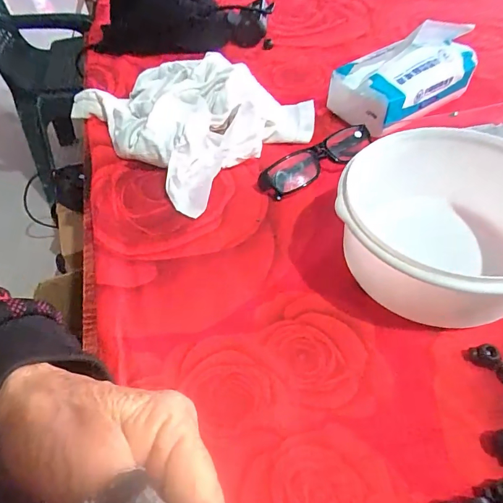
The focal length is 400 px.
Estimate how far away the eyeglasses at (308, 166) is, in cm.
42.3
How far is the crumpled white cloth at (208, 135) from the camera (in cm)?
48.3
